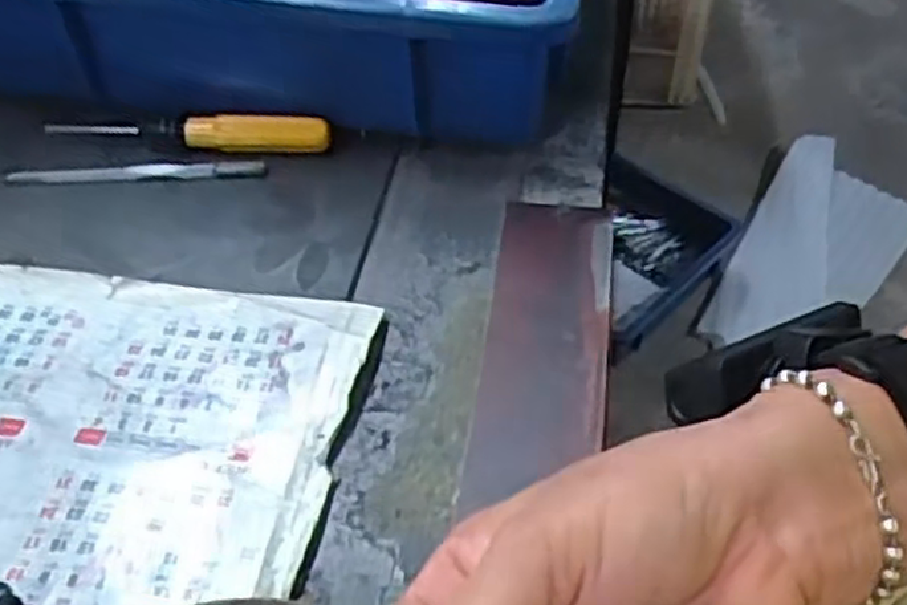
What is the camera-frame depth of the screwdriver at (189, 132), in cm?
44.5
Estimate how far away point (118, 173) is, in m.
0.426
